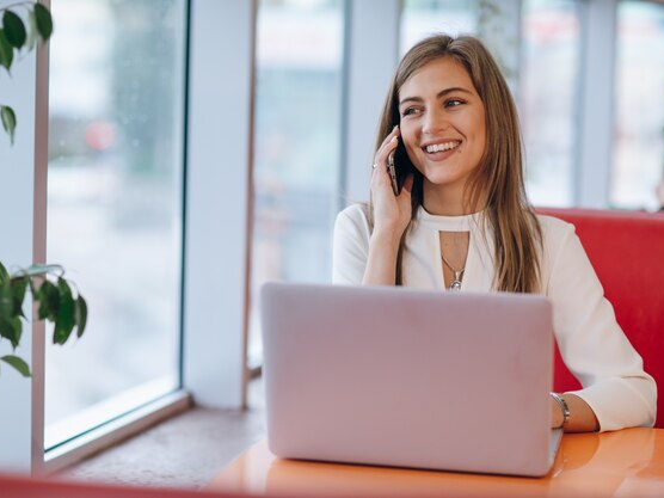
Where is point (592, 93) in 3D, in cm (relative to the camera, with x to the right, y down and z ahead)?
(206, -123, 814)

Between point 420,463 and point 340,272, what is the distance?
2.74 feet

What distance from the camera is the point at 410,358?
1246mm

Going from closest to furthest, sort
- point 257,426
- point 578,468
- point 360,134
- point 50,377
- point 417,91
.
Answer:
point 578,468, point 417,91, point 50,377, point 257,426, point 360,134

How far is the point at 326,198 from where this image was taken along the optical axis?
5809 millimetres

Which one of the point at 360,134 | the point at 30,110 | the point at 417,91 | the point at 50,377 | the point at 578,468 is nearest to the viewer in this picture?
the point at 578,468

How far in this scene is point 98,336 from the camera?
3.86 m

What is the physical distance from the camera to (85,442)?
3.50 meters

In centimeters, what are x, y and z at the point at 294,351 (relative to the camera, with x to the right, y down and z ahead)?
(-5, 13, 128)

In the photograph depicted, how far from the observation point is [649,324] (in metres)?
2.37

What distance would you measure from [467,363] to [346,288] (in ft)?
0.56

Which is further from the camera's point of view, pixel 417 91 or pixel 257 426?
pixel 257 426

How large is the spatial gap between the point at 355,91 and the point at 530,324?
4475 millimetres

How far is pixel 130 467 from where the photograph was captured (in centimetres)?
347

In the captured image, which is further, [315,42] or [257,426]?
[315,42]

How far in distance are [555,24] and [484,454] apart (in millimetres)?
7092

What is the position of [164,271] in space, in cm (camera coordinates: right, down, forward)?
(-73, 10, 447)

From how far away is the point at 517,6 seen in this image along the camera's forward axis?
7.13m

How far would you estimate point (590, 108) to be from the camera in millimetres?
8145

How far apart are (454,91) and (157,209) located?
2443mm

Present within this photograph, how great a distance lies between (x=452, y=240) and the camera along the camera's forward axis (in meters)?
2.11

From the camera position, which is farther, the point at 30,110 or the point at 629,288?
the point at 30,110

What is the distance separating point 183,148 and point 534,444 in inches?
132
